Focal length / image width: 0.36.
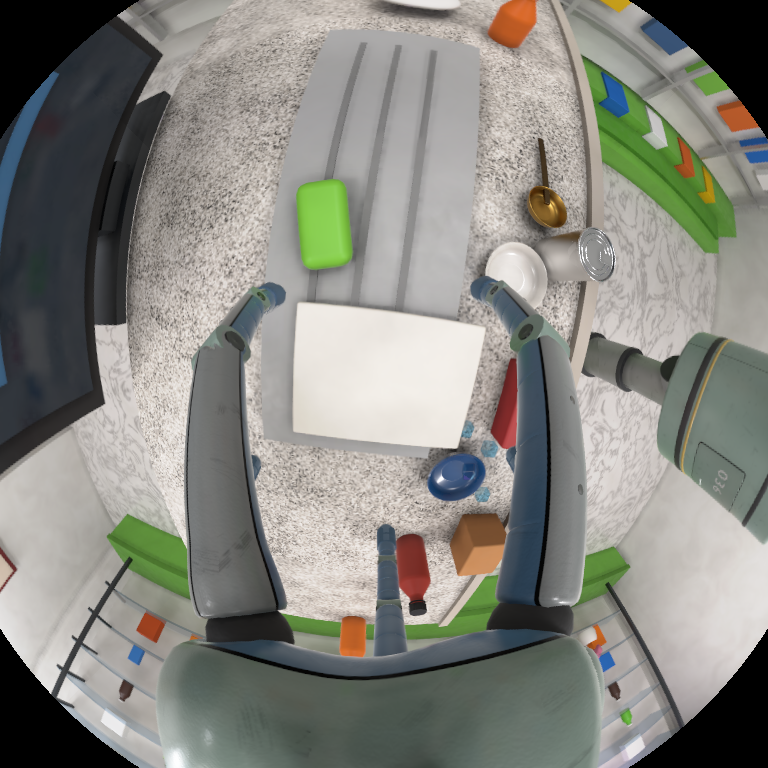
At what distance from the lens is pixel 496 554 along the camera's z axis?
16.28 inches

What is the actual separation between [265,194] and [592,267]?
0.443 metres

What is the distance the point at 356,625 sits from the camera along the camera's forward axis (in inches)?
23.59

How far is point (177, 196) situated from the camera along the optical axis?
283 mm

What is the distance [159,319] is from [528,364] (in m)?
0.517

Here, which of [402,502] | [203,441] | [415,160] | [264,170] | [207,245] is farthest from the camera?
[402,502]

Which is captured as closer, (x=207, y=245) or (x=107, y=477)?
(x=207, y=245)

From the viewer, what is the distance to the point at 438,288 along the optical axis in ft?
1.058

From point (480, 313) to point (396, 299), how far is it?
0.129m

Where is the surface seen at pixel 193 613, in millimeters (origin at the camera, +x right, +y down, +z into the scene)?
(-1821, 2194, 1499)

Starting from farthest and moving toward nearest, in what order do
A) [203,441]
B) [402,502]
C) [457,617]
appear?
[457,617], [402,502], [203,441]

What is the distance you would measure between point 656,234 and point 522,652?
2.540 metres

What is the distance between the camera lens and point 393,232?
0.299 m

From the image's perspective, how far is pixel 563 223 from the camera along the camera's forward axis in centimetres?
29.1

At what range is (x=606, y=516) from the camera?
6.294ft

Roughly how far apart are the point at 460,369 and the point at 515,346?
0.920 feet

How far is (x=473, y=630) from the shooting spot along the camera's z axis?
69.88 inches

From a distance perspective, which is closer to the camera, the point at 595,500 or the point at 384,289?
the point at 384,289

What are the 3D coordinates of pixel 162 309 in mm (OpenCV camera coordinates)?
(-371, -125, 343)

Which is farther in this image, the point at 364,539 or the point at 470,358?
the point at 364,539

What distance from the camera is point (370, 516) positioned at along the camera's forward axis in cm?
48.0

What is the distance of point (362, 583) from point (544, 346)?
0.724 metres

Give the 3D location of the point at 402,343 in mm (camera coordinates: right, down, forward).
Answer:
(23, -50, 333)
